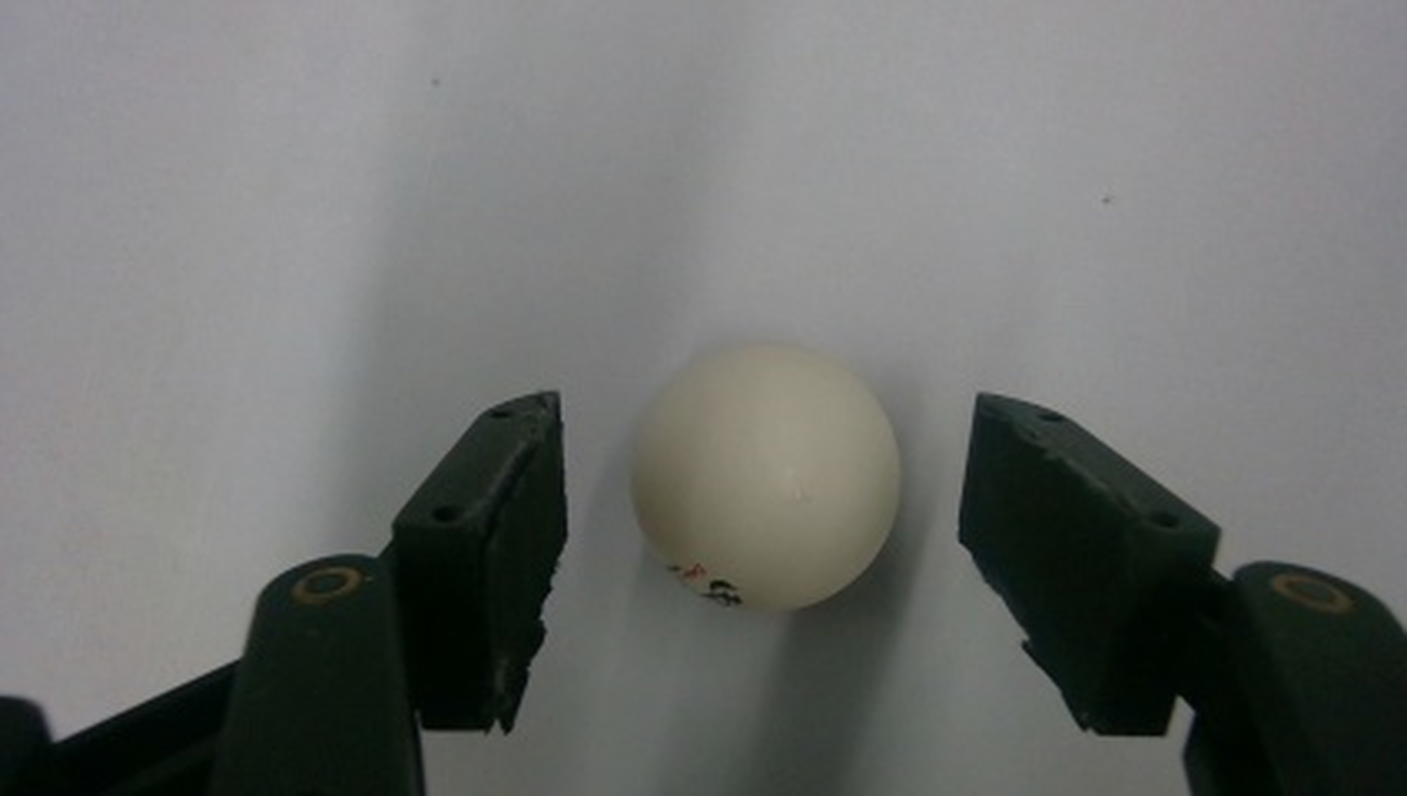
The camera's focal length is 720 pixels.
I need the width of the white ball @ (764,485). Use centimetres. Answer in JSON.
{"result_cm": 3.8}
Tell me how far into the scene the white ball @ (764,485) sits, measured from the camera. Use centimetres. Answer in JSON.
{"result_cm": 9.5}
